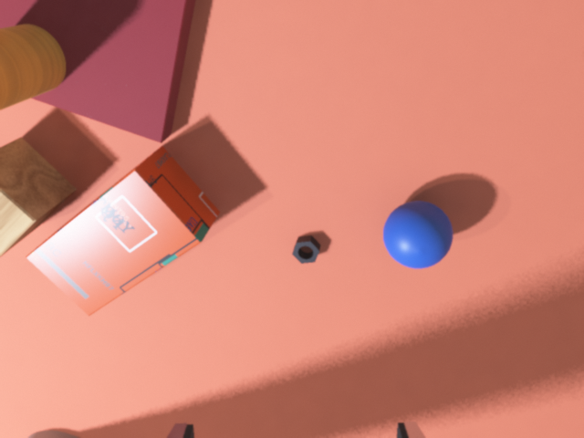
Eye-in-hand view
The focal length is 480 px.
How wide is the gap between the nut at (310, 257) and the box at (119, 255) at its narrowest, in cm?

5

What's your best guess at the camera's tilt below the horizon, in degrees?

61

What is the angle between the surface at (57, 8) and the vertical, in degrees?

90

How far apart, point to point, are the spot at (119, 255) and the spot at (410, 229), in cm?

18

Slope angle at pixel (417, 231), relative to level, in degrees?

35

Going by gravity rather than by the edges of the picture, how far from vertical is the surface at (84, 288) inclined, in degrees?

90

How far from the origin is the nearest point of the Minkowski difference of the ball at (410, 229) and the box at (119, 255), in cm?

11

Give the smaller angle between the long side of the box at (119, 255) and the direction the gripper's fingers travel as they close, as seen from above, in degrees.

37

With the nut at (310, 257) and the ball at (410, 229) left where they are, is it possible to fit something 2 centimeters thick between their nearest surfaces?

yes

